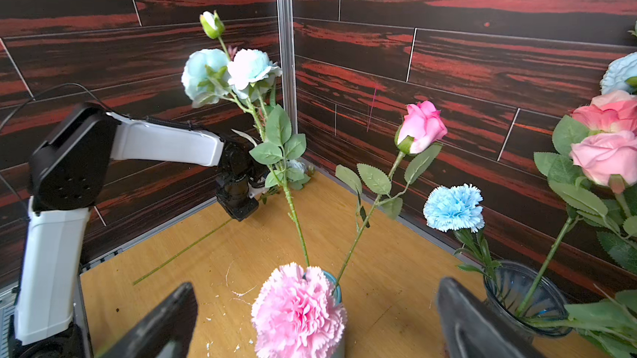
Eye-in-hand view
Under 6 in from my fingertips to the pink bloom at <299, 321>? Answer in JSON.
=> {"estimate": true}
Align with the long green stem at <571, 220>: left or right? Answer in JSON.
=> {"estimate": "right"}
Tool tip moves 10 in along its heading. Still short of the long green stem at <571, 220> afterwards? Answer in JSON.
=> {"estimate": false}
